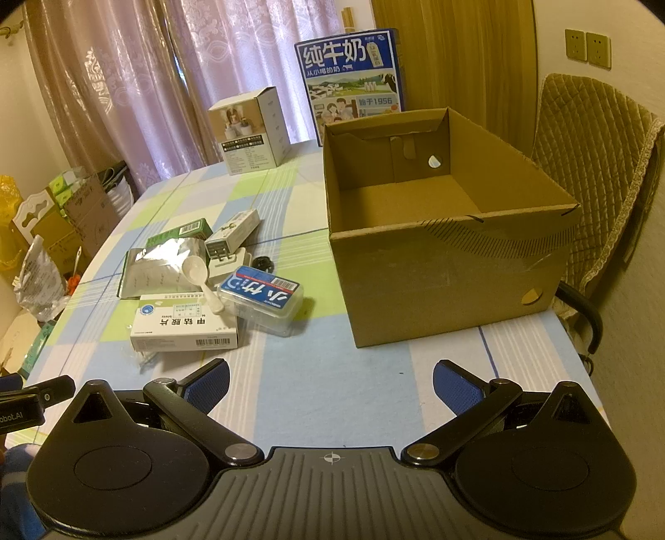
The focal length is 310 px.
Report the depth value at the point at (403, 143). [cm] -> The depth is 46 cm.
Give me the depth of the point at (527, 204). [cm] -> That's 28 cm.
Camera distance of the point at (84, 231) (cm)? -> Close to 102 cm.
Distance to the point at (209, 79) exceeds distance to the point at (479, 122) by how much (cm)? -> The point at (209, 79) is 47 cm farther back.
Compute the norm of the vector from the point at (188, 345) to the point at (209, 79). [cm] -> Estimated: 151 cm.
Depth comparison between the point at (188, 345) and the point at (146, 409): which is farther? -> the point at (188, 345)
